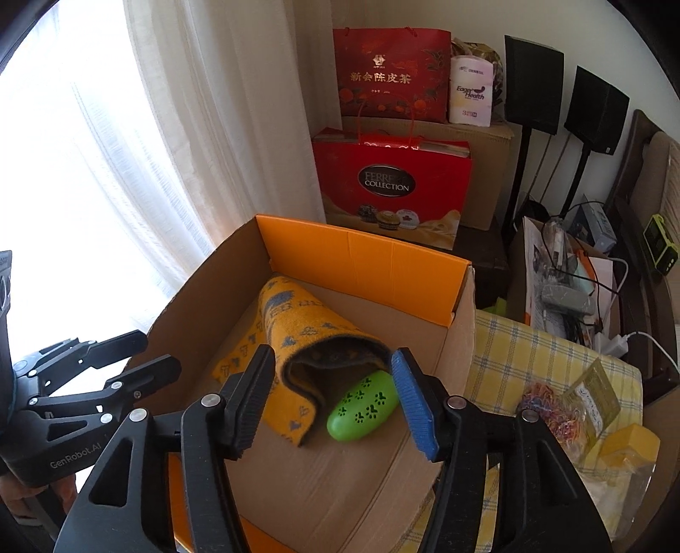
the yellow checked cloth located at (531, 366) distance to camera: 21.6 centimeters
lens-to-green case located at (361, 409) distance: 19.9 centimeters
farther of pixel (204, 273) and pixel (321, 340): Pixel (204, 273)
